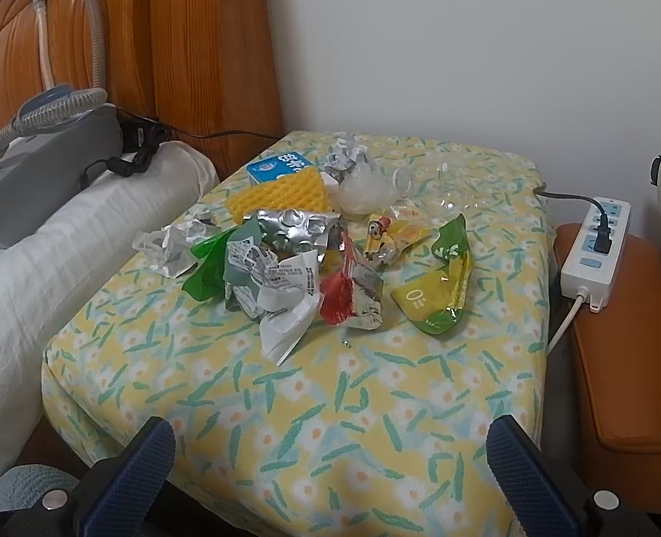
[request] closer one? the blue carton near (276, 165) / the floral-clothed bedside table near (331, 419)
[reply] That would be the floral-clothed bedside table.
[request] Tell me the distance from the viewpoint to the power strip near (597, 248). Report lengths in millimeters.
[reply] It's about 343mm away.
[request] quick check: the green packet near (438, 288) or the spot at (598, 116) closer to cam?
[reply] Should be the green packet near (438, 288).
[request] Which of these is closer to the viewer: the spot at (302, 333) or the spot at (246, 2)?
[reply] The spot at (302, 333) is closer to the camera.
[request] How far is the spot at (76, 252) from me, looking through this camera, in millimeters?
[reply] Looks like 338mm.
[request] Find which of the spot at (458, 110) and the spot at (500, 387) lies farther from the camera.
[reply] I'd go with the spot at (458, 110).
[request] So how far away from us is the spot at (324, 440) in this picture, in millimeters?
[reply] Estimated at 206mm.
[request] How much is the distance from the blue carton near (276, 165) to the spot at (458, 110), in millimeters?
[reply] Just about 312mm.
